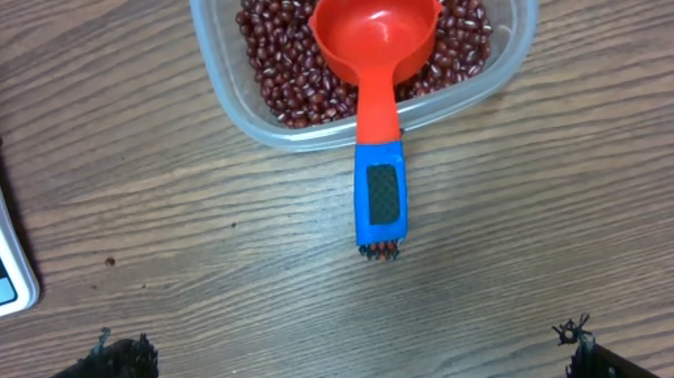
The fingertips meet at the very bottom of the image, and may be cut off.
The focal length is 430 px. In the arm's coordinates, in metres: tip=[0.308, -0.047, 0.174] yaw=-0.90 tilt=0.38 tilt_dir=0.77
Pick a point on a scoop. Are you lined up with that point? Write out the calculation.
Scoop: at (378, 8)
Spot straight below the gripper: (377, 247)
Offset right in the image ≈ 0.000 m
Offset up in the image ≈ 0.139 m
Image right, in the arm's axes = (cos(yaw), sin(yaw)) = (cos(-0.90), sin(-0.90)) = (0.622, -0.783)
Image up, in the arm's axes = (-sin(yaw), cos(yaw)) = (0.783, 0.622)
Move = offset right × image right + offset up × image up = 0.000 × (0.622, -0.783) + 0.139 × (0.783, 0.622) = (0.109, 0.086) m
Target = tip + move = (0.308, -0.047) + (0.109, 0.086) = (0.417, 0.039) m
Distance to move = √(0.109² + 0.086²) = 0.139 m
Lined up (within 0.02 m)? 0.139 ≥ 0.02, so no
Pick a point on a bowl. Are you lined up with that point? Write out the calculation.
Bowl: at (513, 15)
Spot straight below the gripper: (377, 247)
Offset right in the image ≈ 0.065 m
Offset up in the image ≈ 0.122 m
Image right, in the arm's axes = (cos(yaw), sin(yaw)) = (cos(-0.90), sin(-0.90)) = (0.622, -0.783)
Image up, in the arm's axes = (-sin(yaw), cos(yaw)) = (0.783, 0.622)
Move = offset right × image right + offset up × image up = 0.065 × (0.622, -0.783) + 0.122 × (0.783, 0.622) = (0.136, 0.025) m
Target = tip + move = (0.308, -0.047) + (0.136, 0.025) = (0.444, -0.022) m
Distance to move = √(0.136² + 0.025²) = 0.138 m
Lined up (within 0.02 m)? 0.138 ≥ 0.02, so no
